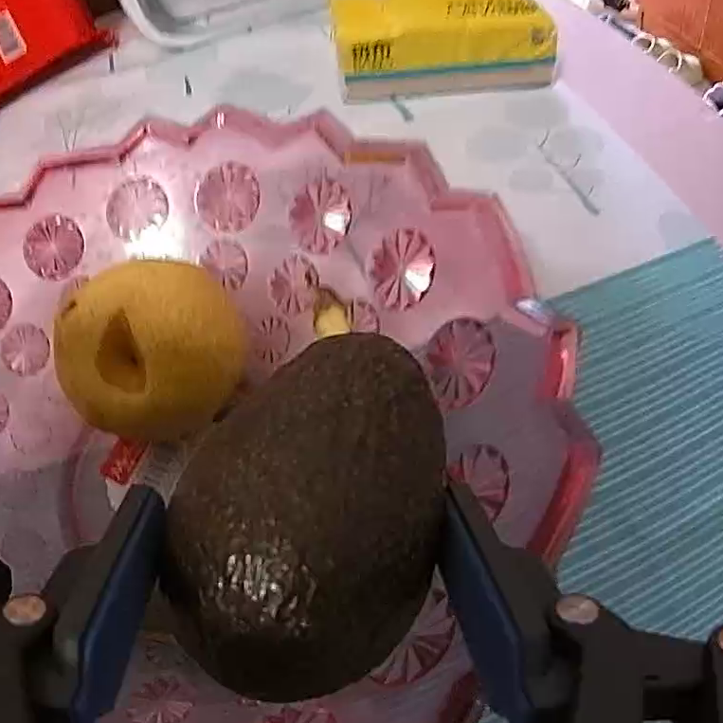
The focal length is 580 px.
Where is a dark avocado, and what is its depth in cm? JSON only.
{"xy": [304, 519], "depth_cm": 9.8}
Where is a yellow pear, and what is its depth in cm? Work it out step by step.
Position in the image: (152, 335)
Opposite edges: (150, 260), (150, 441)
Size in pixels = 441 − 260 = 181 px
Actual size ≈ 6.3 cm
Distance = focal length × actual size ÷ size in pixels = 580 × 6.3 ÷ 181 = 20.2 cm
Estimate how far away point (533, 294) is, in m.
0.159
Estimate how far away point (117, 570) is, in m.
0.089
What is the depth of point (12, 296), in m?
0.239
